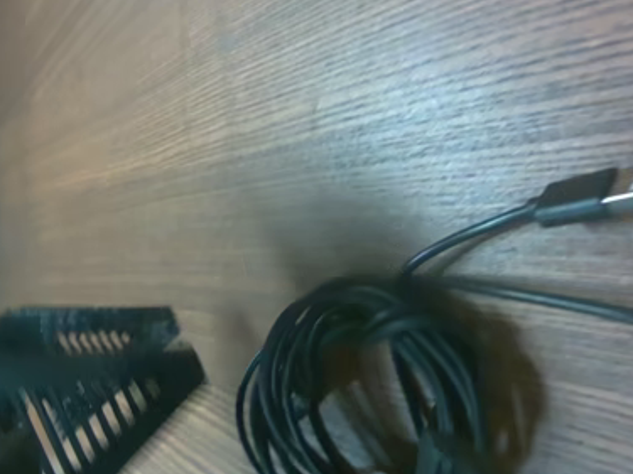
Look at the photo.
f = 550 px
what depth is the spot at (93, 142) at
40.3 centimetres
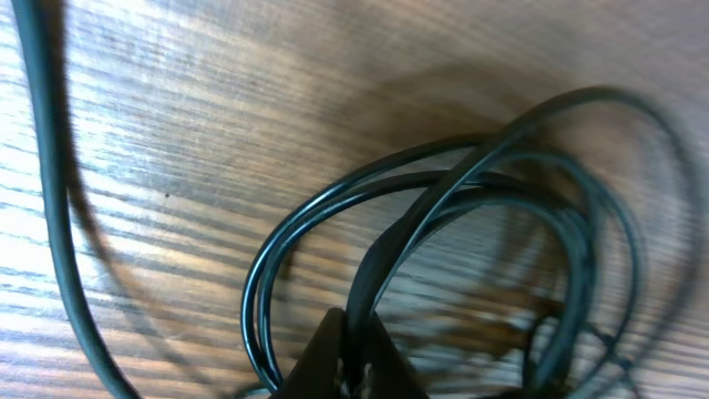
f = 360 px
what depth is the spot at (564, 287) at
12.3 centimetres
